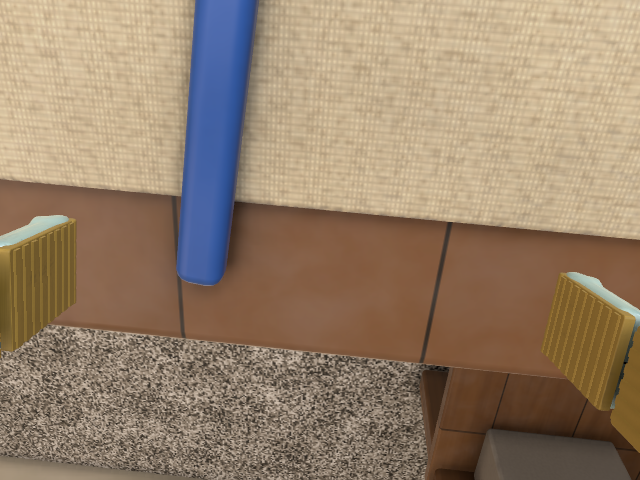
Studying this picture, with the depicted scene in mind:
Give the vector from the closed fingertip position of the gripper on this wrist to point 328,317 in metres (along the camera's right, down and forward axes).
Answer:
(0.006, 0.026, 0.099)

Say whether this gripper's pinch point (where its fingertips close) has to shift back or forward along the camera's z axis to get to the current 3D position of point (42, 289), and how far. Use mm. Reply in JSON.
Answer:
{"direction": "back", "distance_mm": 29}

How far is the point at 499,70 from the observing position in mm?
224

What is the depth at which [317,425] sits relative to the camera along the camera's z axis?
136.2 cm

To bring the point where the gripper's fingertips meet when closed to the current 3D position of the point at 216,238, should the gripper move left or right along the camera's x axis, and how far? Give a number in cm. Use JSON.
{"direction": "left", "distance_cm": 4.9}

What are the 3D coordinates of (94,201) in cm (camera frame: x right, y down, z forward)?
(-11.7, -2.0, 27.6)

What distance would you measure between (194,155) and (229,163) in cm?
1.6

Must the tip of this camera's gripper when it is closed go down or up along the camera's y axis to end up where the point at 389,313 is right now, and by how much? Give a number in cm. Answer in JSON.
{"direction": "down", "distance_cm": 2.3}

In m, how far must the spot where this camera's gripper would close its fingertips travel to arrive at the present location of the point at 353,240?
0.080

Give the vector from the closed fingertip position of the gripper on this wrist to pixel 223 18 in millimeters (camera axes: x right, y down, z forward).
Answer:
(-37, -105, 12)

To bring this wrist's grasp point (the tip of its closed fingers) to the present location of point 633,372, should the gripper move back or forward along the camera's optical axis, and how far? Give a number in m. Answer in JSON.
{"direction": "back", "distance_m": 0.049}

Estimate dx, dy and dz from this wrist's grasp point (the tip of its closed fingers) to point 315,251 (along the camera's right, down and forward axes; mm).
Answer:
(-1, -11, 80)

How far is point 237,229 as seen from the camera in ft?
0.910

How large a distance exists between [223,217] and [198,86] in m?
0.062

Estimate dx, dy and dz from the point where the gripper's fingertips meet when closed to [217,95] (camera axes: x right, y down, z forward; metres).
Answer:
(-0.042, -0.078, 0.026)

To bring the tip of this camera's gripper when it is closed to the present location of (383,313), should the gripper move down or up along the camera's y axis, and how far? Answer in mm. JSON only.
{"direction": "down", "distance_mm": 23}

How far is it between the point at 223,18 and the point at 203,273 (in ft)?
0.395

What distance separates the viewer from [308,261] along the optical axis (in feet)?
0.928

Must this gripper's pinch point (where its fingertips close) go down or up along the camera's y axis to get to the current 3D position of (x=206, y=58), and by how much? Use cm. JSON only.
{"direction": "up", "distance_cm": 9.2}

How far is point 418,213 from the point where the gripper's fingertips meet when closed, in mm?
81
